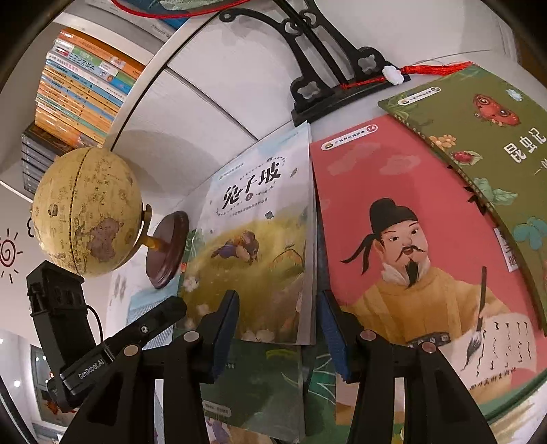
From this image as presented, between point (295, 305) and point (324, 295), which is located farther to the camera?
point (295, 305)

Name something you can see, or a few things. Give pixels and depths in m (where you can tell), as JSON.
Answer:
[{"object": "robed man", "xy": [410, 260], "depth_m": 0.099}, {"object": "olive green insect book", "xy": [478, 130]}]

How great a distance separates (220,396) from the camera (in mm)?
137

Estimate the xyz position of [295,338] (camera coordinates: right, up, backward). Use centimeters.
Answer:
(1.2, -6.0, -12.0)

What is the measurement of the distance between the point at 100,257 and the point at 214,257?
15.3 cm

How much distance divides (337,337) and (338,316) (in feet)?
0.039

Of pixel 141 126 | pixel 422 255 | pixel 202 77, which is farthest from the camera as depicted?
pixel 141 126

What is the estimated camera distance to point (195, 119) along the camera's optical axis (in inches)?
9.26

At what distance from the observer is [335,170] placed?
159 millimetres

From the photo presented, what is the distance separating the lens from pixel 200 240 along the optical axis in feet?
0.799

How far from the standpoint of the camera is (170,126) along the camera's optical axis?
9.27 inches

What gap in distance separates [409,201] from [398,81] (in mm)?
160

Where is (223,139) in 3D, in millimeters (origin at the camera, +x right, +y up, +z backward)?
(-76, 146, -271)

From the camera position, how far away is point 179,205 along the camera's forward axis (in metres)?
0.371

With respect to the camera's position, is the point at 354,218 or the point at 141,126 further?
the point at 141,126

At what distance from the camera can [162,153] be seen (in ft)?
0.899

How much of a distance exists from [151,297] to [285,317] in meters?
0.274

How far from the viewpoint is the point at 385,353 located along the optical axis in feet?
0.211
